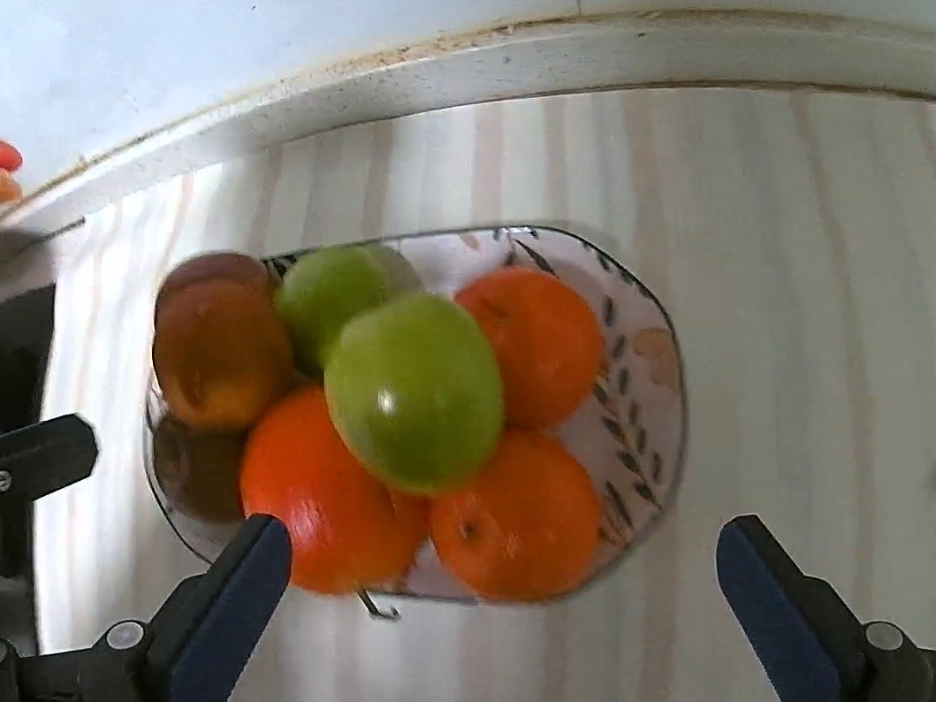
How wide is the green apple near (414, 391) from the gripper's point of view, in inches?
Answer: 2.0 in
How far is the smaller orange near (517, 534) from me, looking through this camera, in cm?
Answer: 17.0 cm
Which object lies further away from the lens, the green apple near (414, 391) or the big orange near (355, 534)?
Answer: the big orange
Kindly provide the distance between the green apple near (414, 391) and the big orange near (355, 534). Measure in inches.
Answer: 2.5 in
